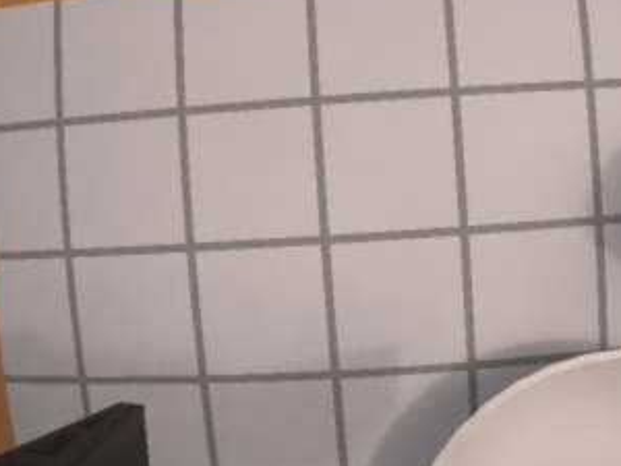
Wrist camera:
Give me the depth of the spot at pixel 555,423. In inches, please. I'd say 11.4 in.
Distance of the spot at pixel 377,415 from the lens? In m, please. Around 0.302 m.
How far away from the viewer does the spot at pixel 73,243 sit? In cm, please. It's about 31.1 cm away.
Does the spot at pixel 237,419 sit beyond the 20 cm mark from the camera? Yes
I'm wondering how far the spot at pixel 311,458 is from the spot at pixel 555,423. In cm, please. Looks like 10.1 cm.
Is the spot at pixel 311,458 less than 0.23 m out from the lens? No
